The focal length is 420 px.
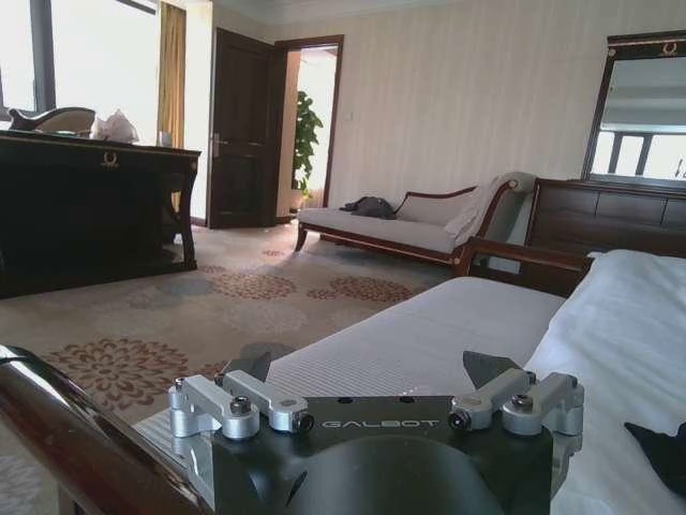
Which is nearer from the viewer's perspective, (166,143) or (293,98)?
(166,143)

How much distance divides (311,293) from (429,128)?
2.050 m

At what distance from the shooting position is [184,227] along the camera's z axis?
2863mm

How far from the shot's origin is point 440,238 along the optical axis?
316.8 centimetres

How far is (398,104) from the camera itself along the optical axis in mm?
3972

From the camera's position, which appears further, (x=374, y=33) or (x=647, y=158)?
(x=374, y=33)

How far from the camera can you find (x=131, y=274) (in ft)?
8.523

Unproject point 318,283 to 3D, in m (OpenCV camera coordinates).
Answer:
(-0.183, 0.140, 2.934)

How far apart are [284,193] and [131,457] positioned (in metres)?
5.067

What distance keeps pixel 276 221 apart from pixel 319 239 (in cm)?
82.6

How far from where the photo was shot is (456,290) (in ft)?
4.705

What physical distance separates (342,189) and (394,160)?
0.662m

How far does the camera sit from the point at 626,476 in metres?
0.278

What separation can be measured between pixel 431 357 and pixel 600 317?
0.322 m

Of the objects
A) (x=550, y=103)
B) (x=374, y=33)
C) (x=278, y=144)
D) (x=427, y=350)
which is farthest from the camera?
(x=278, y=144)

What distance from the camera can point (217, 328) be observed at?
6.606 ft

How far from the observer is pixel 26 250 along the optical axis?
2.338 metres

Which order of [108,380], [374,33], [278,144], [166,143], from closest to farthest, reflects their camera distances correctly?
[108,380] < [166,143] < [374,33] < [278,144]

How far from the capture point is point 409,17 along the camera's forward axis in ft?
12.476

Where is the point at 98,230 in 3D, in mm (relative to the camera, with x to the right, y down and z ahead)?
(-1566, -212, 2663)

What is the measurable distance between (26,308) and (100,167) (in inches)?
32.54

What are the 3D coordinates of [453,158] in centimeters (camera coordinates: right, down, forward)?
(96.0, -93.1, 373.8)

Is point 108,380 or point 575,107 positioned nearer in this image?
point 108,380
